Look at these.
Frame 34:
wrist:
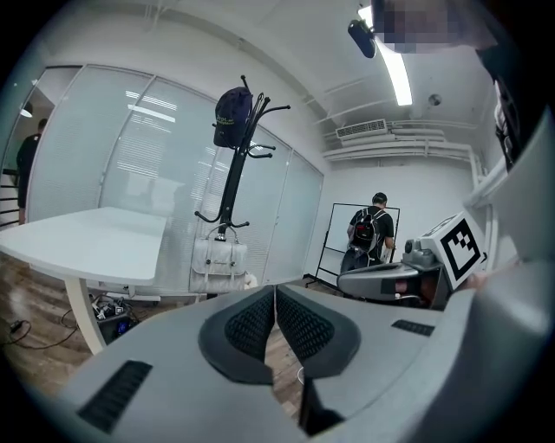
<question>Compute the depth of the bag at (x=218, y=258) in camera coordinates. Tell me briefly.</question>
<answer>Maybe 0.42 m.</answer>
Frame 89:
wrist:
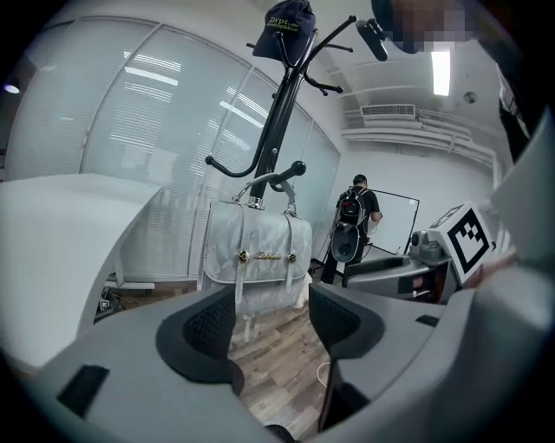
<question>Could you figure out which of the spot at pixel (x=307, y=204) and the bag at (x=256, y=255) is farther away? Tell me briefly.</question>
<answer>I'd go with the spot at pixel (x=307, y=204).</answer>
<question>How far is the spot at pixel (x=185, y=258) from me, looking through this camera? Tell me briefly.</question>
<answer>1.11 m.</answer>
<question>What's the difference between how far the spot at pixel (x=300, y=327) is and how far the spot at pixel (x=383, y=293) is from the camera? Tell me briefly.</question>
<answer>The gap is 0.91 m.</answer>
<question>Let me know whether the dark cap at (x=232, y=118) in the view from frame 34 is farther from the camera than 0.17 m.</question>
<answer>yes</answer>
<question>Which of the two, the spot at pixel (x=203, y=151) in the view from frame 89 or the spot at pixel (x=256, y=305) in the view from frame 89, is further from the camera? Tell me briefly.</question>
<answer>Looks like the spot at pixel (x=203, y=151) in the view from frame 89.</answer>
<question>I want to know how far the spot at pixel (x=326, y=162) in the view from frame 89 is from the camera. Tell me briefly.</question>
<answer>2.21 m.</answer>
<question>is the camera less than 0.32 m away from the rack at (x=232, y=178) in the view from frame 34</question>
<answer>no</answer>
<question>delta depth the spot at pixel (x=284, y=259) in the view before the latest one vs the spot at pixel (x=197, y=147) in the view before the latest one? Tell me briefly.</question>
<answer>1.13 m more distance.</answer>
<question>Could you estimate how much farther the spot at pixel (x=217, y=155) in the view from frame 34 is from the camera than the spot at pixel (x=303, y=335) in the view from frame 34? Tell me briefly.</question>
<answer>The spot at pixel (x=217, y=155) in the view from frame 34 is 1.28 m farther back.</answer>
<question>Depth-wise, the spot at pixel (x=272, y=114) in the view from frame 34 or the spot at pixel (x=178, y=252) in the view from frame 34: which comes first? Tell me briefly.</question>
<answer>The closer one is the spot at pixel (x=178, y=252) in the view from frame 34.</answer>
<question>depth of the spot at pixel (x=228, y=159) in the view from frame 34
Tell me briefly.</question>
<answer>Close to 1.45 m.</answer>
